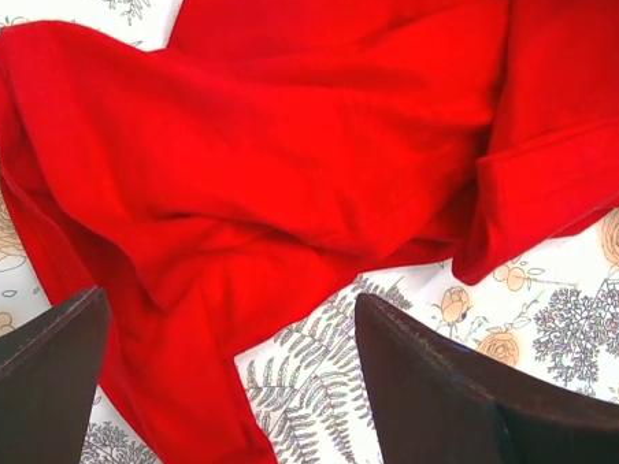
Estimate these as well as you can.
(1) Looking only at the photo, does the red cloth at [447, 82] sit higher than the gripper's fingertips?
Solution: Yes
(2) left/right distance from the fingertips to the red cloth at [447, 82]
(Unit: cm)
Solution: Right: 9.1 centimeters
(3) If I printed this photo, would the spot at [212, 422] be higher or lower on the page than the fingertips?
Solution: Lower
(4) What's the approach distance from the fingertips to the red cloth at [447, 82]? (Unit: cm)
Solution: 11.5 centimeters
